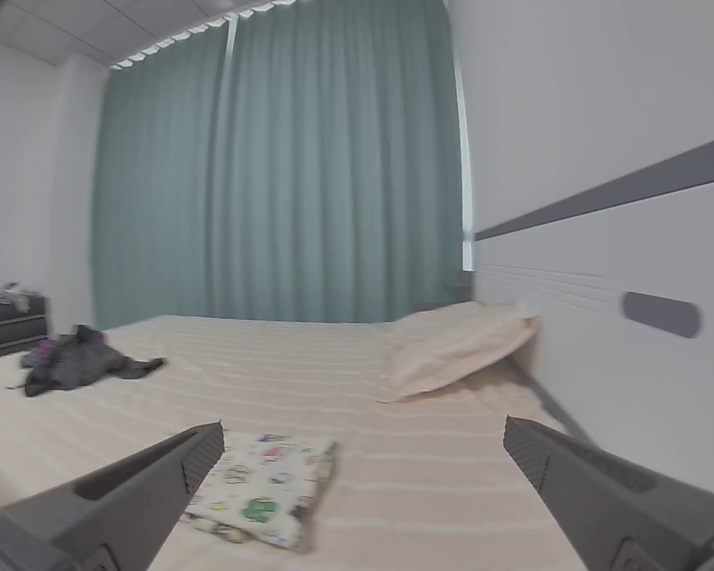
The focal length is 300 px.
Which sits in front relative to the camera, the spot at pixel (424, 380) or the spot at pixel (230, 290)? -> the spot at pixel (424, 380)
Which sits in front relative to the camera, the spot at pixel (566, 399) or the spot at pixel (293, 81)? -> the spot at pixel (566, 399)
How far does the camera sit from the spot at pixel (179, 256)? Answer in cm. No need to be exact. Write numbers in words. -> two hundred eight centimetres
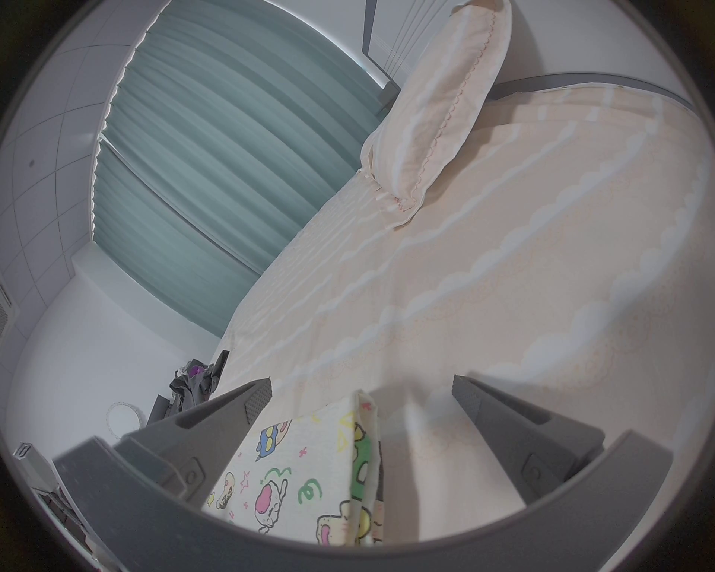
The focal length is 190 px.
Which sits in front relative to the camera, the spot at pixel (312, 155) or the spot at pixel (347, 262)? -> the spot at pixel (347, 262)
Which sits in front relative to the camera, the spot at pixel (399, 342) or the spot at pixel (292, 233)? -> the spot at pixel (399, 342)
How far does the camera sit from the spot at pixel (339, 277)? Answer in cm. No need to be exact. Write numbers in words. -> twenty-eight centimetres
